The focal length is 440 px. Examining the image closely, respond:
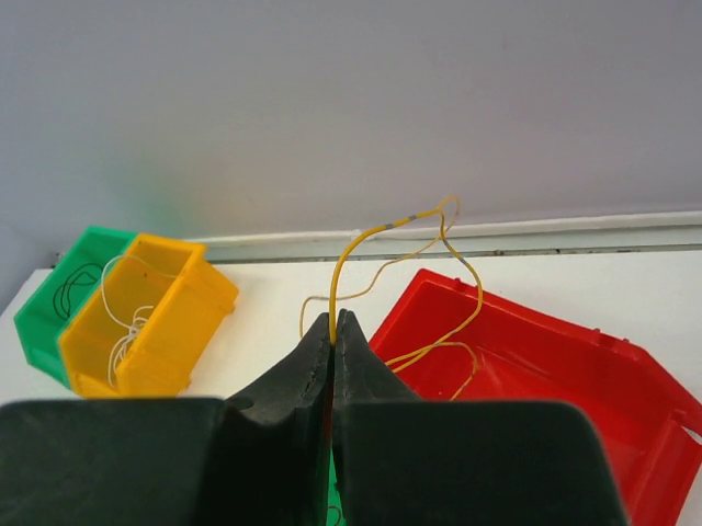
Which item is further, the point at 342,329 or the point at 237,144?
the point at 237,144

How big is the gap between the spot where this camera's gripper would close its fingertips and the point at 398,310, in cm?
14.7

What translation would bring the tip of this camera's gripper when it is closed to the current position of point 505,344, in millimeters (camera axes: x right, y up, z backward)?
(107, -33, -140)

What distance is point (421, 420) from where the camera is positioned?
33mm

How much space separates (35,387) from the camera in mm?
539

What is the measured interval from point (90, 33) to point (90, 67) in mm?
39

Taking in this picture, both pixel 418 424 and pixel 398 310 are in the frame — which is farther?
pixel 398 310

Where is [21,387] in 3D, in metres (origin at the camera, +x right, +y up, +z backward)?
(-0.426, -0.156, -0.551)

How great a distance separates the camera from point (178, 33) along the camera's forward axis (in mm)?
324

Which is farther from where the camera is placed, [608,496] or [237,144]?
[237,144]

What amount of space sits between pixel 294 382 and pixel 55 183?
632 millimetres

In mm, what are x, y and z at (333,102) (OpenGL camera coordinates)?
(-15, 129, -340)

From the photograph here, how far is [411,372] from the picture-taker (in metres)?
0.304

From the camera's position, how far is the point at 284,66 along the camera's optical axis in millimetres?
324

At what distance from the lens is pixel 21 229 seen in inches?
28.55

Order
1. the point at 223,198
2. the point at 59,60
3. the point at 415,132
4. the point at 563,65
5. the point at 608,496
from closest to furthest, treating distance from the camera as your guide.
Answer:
the point at 608,496
the point at 563,65
the point at 415,132
the point at 59,60
the point at 223,198

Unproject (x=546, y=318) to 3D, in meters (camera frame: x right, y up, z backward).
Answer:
(0.112, -0.030, -0.249)

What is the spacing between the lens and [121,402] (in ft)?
0.113

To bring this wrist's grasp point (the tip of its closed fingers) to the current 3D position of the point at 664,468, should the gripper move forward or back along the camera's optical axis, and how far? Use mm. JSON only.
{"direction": "forward", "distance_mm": 64}

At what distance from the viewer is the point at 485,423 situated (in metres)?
0.033

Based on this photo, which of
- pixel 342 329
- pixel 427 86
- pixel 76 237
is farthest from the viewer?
pixel 76 237

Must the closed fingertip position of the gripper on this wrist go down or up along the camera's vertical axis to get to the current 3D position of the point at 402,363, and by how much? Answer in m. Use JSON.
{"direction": "down", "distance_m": 0.047}

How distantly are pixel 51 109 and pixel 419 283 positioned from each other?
42.2 centimetres

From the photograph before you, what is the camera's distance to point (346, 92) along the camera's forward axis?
329 millimetres

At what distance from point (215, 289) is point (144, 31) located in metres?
0.238

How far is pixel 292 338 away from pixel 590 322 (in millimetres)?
255

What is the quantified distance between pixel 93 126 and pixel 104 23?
0.143 meters
